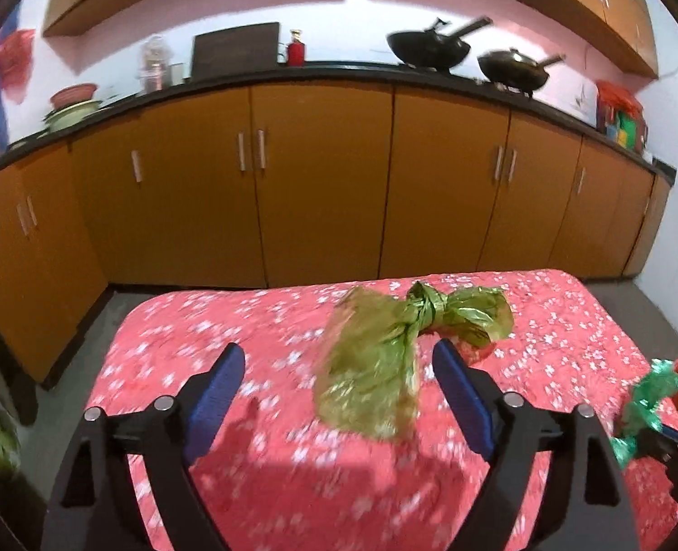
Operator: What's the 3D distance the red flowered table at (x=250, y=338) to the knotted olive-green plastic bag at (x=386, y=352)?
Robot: 0.108 meters
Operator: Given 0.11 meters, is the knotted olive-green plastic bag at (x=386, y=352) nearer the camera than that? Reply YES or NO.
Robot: NO
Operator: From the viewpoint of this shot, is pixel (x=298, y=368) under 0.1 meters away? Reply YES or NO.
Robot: NO
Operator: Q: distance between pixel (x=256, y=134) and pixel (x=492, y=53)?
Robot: 0.976 meters
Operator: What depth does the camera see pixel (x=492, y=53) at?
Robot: 0.716 meters
